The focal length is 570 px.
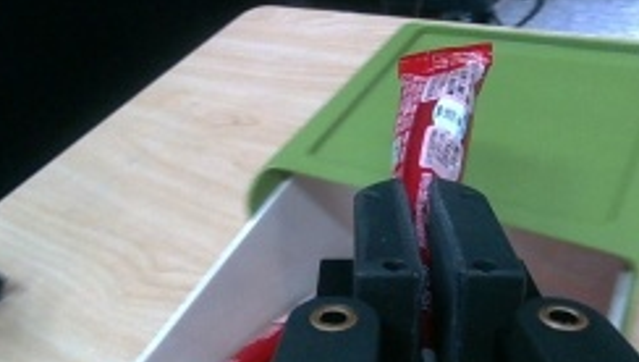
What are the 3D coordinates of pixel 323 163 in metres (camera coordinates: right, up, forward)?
(0.002, 0.006, 0.221)

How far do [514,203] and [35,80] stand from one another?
111.8cm

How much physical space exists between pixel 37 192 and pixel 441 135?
0.448 meters

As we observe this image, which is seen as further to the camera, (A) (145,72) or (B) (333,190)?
(A) (145,72)

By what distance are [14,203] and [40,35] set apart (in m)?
0.726

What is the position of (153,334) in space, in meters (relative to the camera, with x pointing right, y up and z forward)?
(-0.100, -0.093, 0.348)

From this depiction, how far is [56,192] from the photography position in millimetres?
491

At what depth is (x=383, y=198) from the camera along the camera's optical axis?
0.104m

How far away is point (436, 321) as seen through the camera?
8.8cm

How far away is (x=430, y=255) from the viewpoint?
0.098 meters

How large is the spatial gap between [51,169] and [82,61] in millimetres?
744

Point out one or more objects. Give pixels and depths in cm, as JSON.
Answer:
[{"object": "green lid", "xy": [590, 140], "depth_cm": 20.1}, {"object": "red sachet", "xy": [438, 127], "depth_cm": 14.0}]

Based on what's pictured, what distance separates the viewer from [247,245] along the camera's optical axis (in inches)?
8.74

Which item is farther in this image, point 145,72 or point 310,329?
point 145,72

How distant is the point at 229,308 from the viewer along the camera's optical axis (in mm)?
219

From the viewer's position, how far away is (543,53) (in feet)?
0.829

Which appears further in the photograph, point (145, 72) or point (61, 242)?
point (145, 72)

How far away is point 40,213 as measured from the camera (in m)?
0.474
